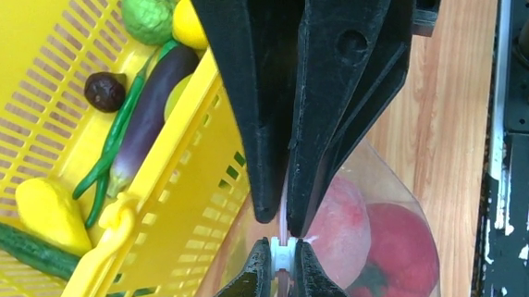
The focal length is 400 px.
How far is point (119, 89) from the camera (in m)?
0.499
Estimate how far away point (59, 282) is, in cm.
42.6
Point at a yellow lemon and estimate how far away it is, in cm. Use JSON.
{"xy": [187, 27], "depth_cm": 47.3}
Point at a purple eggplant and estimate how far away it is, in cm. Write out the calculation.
Pixel: (176, 66)
Edge pixels: (108, 188), (186, 46)
Apparent size = √((186 - 108)² + (188 - 46)²) = 162 px
Physical size ≈ 19.8 cm
Depth = focal length × physical size / apparent size = 400 × 19.8 / 162 = 48.9 cm
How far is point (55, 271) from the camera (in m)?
0.422
